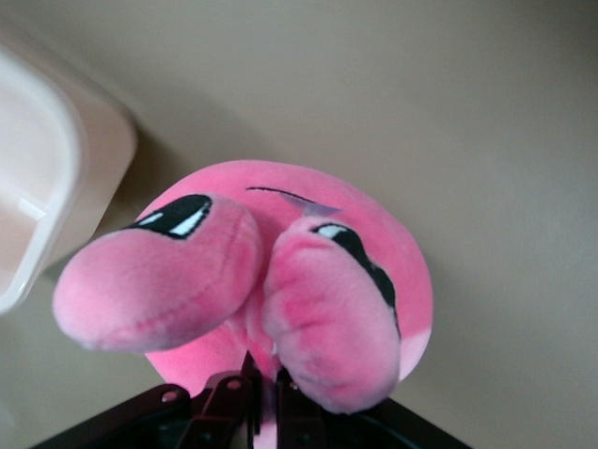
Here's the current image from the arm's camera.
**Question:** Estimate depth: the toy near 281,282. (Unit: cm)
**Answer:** It's 10.7 centimeters away.

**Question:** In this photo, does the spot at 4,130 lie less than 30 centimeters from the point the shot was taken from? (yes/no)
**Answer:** No

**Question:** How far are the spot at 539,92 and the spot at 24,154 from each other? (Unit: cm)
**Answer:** Just about 58.0 centimeters.

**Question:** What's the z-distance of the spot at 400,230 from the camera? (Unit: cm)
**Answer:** Close to 18.7 centimeters.

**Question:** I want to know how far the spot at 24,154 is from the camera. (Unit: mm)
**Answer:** The depth is 438 millimeters.

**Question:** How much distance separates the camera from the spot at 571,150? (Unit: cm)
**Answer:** Depth: 37.2 centimeters.

